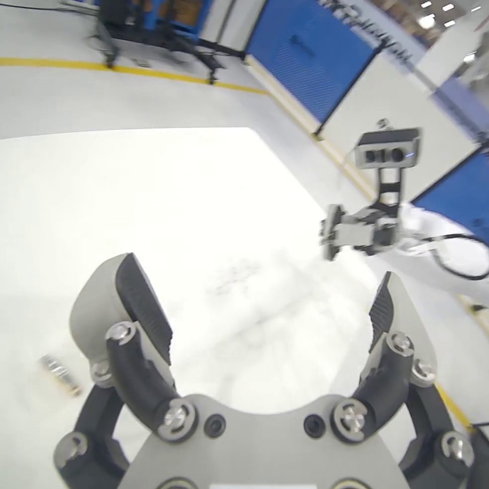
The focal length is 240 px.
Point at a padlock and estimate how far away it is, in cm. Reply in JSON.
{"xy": [59, 375], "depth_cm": 22.1}
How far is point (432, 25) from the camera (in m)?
2.912
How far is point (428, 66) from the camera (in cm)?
317.3
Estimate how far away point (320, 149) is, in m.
2.833
